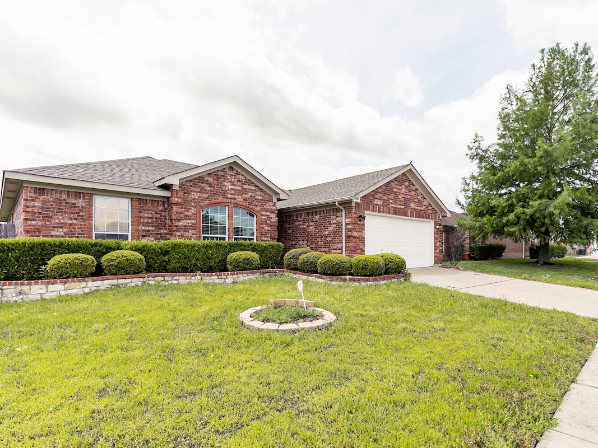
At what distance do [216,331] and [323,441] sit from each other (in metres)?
2.84

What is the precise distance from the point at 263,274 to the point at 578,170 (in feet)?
51.1

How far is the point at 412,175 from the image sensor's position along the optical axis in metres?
14.3

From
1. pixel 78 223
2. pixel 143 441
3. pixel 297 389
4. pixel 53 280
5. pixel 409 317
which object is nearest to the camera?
pixel 143 441

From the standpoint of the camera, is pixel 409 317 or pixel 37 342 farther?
pixel 409 317

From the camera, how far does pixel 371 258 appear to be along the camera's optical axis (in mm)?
9188

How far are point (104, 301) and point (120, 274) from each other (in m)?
1.51

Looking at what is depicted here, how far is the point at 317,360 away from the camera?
366 centimetres

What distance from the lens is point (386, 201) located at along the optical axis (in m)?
13.2

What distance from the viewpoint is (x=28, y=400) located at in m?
2.85

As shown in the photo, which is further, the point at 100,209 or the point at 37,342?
the point at 100,209

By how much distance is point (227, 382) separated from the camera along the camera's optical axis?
314cm

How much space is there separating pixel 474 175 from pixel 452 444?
57.7 feet

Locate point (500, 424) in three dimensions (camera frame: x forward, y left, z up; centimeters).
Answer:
(242, -168, -166)

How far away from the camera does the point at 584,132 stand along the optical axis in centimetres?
1238

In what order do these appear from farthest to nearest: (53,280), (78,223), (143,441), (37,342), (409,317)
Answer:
1. (78,223)
2. (53,280)
3. (409,317)
4. (37,342)
5. (143,441)

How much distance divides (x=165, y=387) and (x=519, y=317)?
19.5 ft

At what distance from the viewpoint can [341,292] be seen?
7724mm

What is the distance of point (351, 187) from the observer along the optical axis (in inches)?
517

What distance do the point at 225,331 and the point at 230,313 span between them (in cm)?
94

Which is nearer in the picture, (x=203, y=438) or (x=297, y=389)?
(x=203, y=438)

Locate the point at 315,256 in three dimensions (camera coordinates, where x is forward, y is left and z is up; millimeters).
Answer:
(10074, -569, -1110)

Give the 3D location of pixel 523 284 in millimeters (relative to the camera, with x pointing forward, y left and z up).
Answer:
(9386, -7244, -1957)
